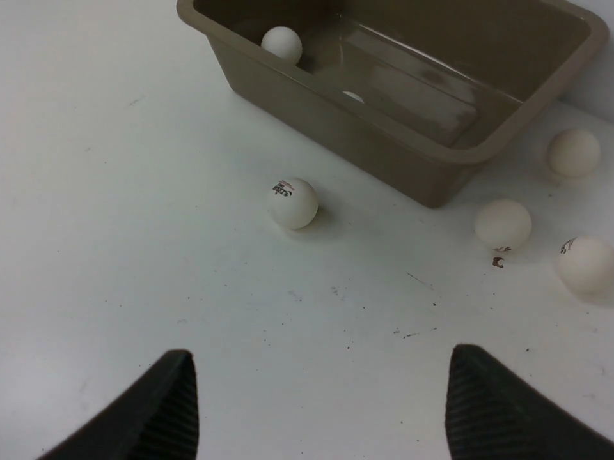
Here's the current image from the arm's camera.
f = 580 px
In the real world, how wide is the white table tennis ball at 293,197?
A) 37mm
B) 19mm
A
